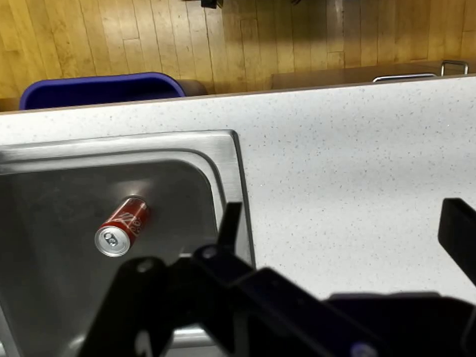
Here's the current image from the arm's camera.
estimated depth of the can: 57 cm.
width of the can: 5 cm.
